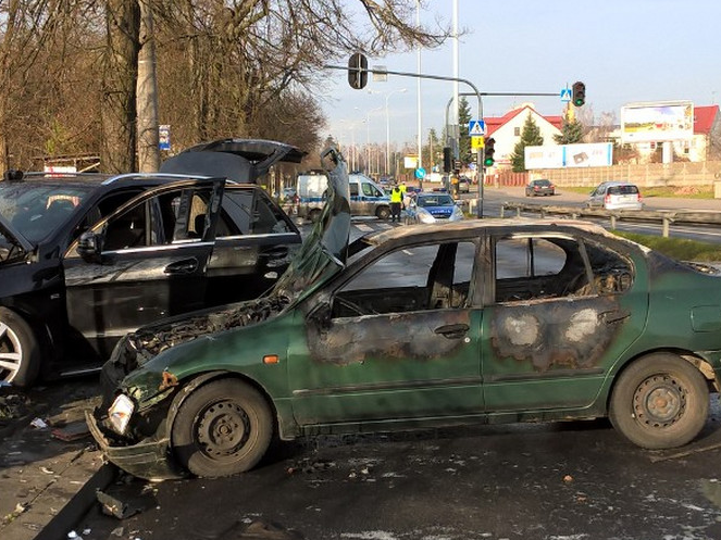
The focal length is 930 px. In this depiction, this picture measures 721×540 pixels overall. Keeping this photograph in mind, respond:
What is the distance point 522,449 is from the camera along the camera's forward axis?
618 centimetres

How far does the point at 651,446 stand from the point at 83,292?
4.60m

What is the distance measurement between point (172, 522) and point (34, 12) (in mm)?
11867

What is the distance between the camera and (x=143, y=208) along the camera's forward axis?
849cm

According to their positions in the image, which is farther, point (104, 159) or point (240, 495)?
point (104, 159)

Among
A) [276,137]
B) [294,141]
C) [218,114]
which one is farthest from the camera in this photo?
[294,141]

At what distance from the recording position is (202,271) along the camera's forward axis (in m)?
8.32

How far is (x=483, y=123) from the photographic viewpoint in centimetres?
3323

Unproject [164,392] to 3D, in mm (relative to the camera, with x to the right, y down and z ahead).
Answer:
(-1170, 735, 5519)

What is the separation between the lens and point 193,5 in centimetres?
1698

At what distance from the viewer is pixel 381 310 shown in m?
6.81

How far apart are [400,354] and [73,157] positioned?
74.9 feet

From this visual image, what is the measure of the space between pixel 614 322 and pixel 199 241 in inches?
163

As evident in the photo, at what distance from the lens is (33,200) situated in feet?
28.2

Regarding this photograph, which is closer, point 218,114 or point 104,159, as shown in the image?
point 104,159

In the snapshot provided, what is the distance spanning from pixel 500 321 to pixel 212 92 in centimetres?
2457

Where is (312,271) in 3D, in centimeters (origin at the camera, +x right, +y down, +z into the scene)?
(-32, 1, 613)

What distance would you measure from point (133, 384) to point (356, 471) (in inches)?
58.3

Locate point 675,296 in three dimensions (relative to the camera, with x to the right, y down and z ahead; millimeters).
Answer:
(2040, 170, 5990)

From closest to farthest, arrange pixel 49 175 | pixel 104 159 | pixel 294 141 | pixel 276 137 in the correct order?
pixel 49 175, pixel 104 159, pixel 276 137, pixel 294 141

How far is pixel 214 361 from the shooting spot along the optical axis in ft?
18.3

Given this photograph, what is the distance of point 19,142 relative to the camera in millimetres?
25591

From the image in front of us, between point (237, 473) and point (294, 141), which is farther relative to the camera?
point (294, 141)
